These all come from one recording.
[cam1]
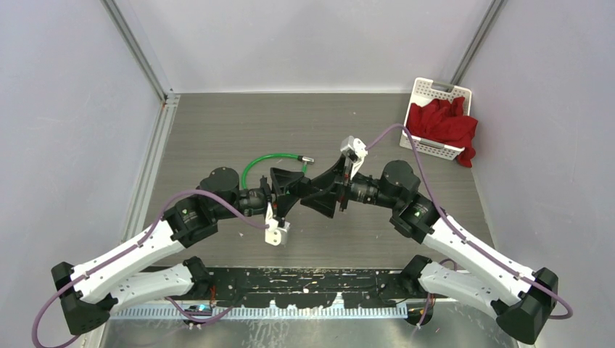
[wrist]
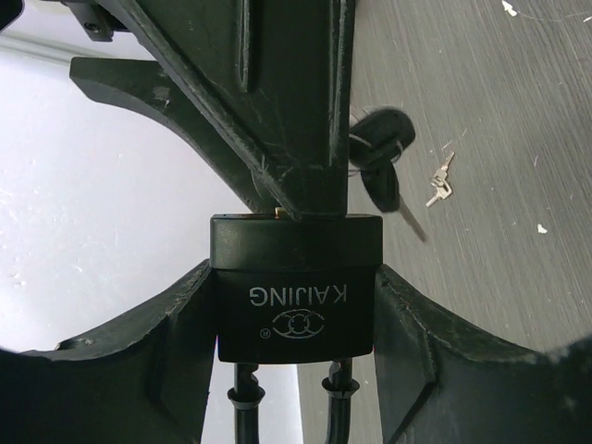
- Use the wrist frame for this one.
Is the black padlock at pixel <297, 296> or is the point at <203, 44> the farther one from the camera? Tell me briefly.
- The black padlock at pixel <297, 296> lies farther out.
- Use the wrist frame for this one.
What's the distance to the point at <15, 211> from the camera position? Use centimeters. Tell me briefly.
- It's about 65.5 cm away.
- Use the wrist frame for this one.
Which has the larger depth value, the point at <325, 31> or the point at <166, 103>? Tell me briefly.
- The point at <166, 103> is further.
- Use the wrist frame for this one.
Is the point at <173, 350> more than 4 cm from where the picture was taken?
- Yep.
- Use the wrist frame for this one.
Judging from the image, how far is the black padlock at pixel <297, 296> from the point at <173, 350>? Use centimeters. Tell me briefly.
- Straight line: 4.2 cm.
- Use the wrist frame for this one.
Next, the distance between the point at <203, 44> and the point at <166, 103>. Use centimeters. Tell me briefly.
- Best guess: 7.3 cm.
